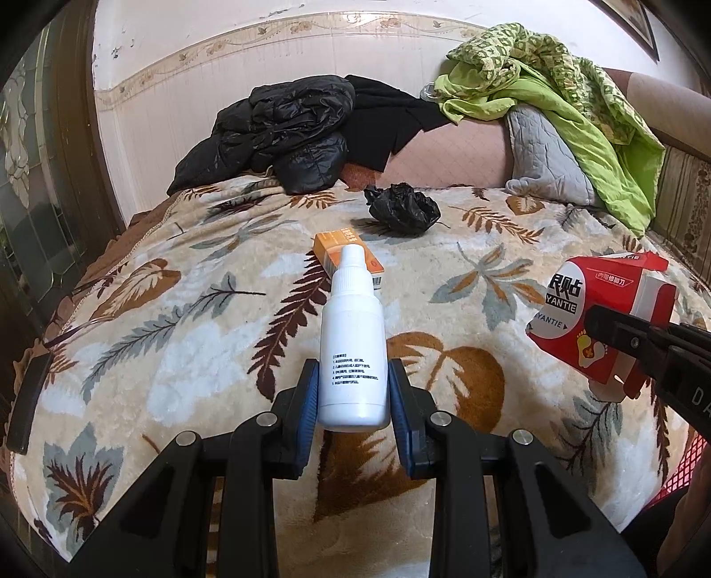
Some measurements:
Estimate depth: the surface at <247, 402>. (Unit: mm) It's about 171 millimeters away.
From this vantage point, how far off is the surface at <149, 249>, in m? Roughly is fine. It's roughly 0.37 meters from the lens.
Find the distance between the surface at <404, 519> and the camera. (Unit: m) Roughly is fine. 0.11 meters from the camera.
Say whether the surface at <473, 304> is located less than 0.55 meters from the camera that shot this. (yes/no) yes
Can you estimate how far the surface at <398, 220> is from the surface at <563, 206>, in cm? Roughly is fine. 49 centimeters
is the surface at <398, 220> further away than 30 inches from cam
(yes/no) no
